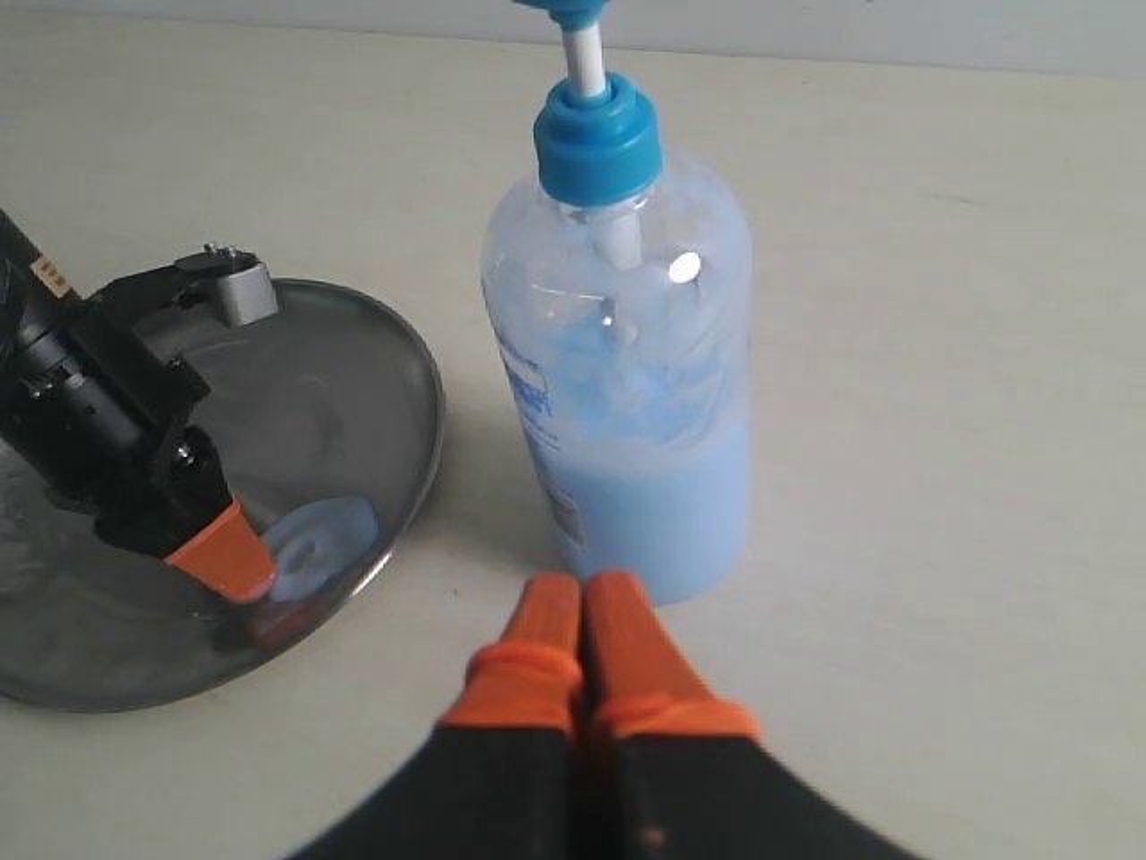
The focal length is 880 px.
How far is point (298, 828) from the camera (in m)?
0.348
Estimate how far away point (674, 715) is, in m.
0.082
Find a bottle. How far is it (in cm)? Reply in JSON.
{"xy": [618, 251], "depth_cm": 24.9}
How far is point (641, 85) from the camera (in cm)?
64.2
